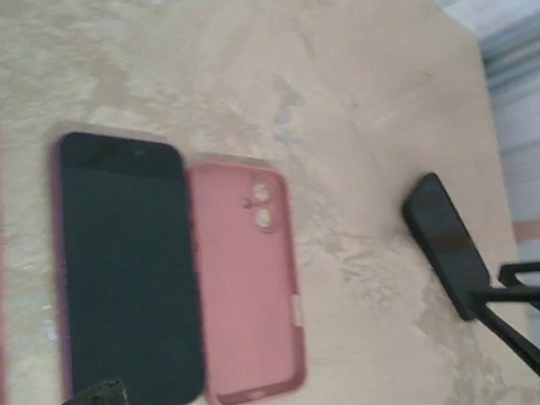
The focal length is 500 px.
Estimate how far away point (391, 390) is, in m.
0.398
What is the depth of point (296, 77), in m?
0.397
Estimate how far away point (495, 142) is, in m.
0.654
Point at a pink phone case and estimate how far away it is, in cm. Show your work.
Location: (244, 243)
Endpoints: (239, 165), (258, 399)
Apparent size = √((258 - 239)² + (399 - 165)²) = 235 px
Actual size ≈ 15.3 cm
Distance from the camera = focal length × actual size / apparent size = 500 × 15.3 / 235 = 32.6 cm
